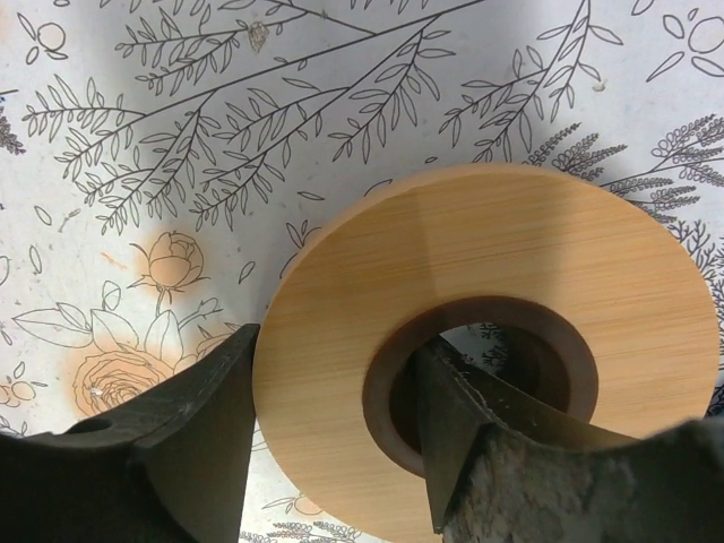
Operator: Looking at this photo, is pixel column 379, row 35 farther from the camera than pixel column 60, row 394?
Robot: no
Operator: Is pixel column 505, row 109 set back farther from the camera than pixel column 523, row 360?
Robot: no
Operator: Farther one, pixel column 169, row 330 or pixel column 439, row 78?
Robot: pixel column 169, row 330
